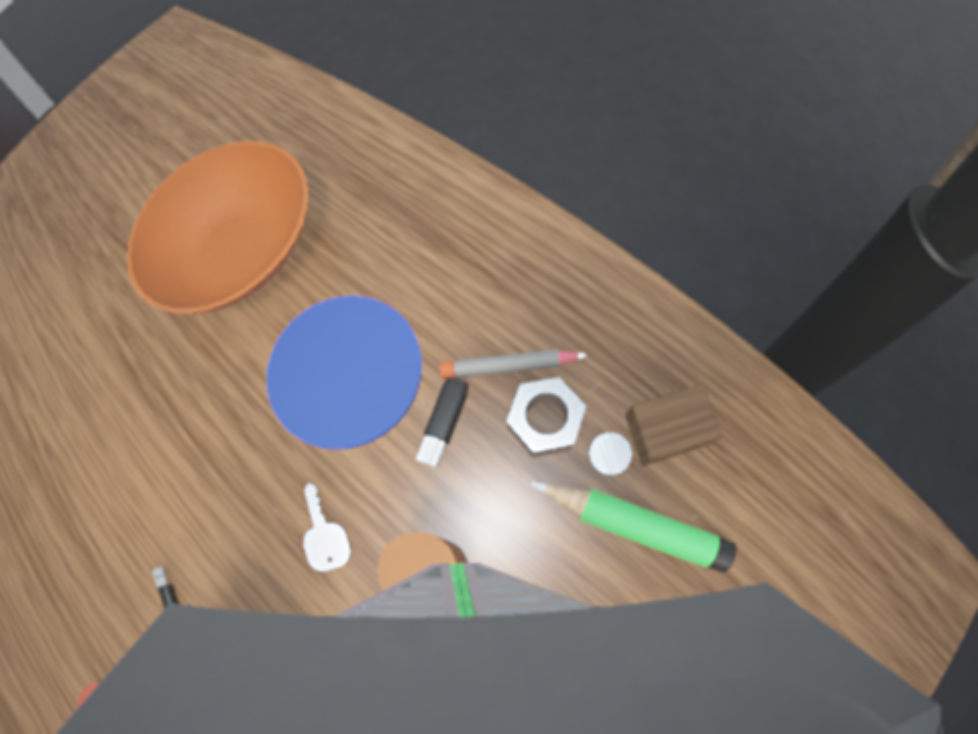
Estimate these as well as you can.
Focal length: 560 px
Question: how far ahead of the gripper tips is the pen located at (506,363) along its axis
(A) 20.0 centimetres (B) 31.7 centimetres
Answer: A

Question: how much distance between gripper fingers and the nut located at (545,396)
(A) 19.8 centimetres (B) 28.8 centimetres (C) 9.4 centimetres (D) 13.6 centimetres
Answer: A

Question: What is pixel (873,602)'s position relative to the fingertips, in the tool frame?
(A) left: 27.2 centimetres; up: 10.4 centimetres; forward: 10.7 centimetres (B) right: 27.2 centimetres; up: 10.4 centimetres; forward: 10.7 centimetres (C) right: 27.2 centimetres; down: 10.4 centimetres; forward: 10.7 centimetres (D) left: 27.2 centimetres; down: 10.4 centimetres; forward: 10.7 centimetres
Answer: C

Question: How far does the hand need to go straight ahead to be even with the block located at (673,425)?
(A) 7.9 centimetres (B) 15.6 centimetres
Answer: B

